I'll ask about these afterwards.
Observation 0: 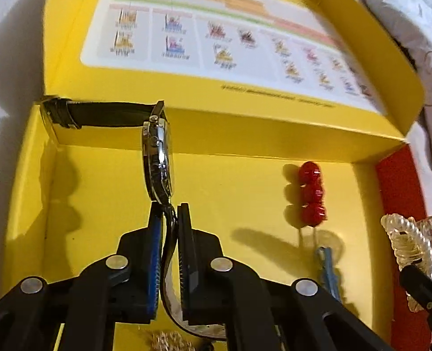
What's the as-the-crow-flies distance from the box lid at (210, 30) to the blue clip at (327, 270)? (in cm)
roughly 21.5 centimetres
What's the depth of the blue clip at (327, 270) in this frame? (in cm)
roughly 20.0 centimetres
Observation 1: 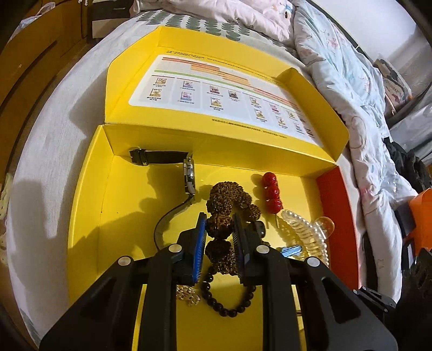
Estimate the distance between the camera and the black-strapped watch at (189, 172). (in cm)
roughly 15.4 centimetres
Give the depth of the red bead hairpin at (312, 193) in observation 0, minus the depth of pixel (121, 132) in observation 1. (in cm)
7.1 centimetres
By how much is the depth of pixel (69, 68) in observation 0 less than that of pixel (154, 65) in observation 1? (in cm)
6.4 centimetres
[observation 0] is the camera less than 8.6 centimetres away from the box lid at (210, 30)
nope
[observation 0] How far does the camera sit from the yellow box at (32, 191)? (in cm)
roughly 12.6 centimetres
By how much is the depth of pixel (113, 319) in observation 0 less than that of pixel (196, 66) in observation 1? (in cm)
17.3 centimetres
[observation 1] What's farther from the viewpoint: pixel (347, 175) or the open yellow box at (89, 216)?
pixel (347, 175)
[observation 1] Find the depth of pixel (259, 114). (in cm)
roughly 20.9 centimetres
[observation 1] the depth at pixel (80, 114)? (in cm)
roughly 16.0 centimetres
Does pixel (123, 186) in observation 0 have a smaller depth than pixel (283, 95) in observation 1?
yep
